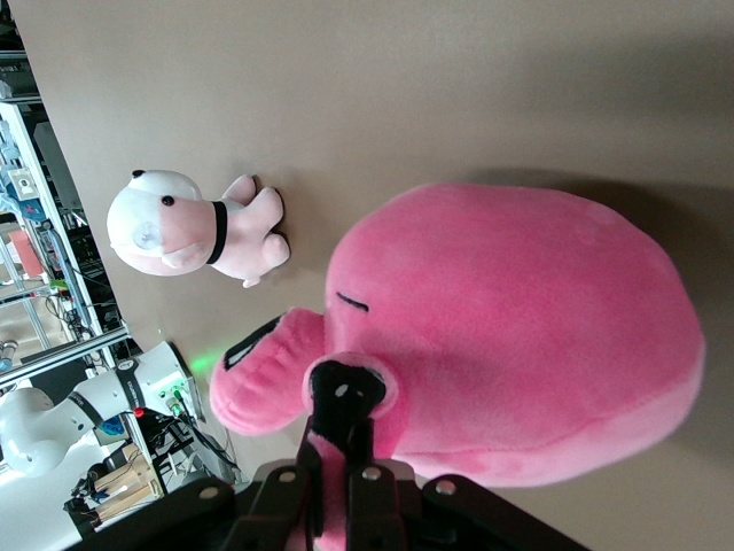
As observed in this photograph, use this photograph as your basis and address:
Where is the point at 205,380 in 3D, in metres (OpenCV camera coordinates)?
(-0.398, 0.251, 1.075)

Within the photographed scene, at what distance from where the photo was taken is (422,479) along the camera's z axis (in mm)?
216

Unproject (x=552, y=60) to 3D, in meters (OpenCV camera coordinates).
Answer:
(0.102, -0.121, 0.245)

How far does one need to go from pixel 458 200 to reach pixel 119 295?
1.679m

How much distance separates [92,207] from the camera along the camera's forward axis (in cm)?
140.8

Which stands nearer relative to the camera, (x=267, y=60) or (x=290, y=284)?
(x=267, y=60)

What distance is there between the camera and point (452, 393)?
0.173 meters

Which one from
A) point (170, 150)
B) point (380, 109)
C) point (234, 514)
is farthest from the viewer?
point (170, 150)

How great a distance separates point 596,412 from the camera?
0.170 m

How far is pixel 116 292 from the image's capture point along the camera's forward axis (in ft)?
5.383

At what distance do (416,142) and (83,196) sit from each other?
152.0cm

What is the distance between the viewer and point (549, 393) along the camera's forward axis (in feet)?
0.557

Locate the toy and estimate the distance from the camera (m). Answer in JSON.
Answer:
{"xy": [516, 333], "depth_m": 0.172}

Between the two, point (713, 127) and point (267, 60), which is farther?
point (267, 60)

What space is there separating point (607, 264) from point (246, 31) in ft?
1.410

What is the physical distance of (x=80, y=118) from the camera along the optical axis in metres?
1.121

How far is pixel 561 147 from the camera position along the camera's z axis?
0.258 m

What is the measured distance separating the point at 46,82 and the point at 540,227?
5.232ft
